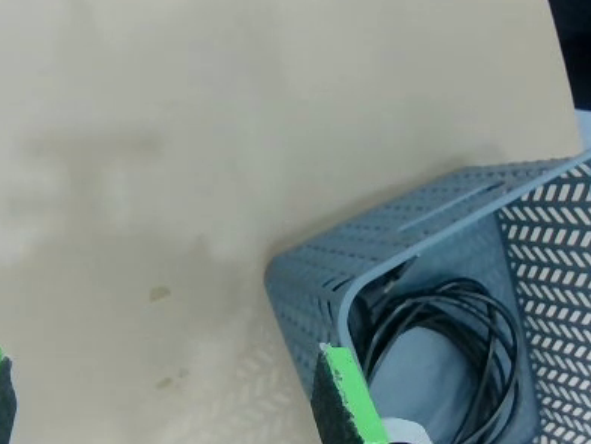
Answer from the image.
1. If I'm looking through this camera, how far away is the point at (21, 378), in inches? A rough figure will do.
Depth: 13 inches.
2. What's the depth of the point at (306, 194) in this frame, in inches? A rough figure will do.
Its depth is about 13 inches.
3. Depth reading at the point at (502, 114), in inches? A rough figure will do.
Approximately 13 inches.
